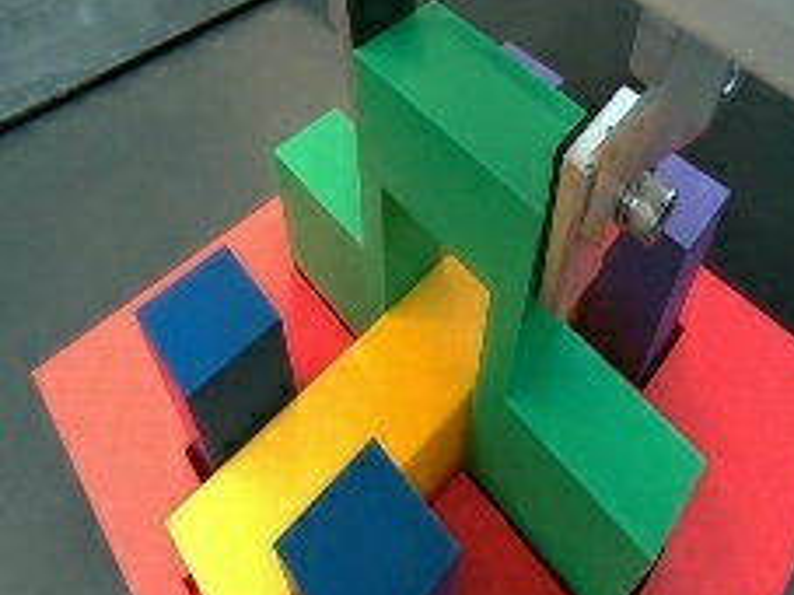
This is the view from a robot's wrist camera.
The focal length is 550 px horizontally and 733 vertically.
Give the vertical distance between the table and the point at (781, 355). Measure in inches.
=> about 2.1 inches
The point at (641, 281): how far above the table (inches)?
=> about 3.5 inches
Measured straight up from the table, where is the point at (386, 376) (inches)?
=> about 3.2 inches
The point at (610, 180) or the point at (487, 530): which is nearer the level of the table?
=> the point at (487, 530)
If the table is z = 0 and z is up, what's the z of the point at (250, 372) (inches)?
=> about 3.9 inches
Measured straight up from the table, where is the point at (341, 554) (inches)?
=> about 4.3 inches
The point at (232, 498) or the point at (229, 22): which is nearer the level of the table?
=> the point at (229, 22)
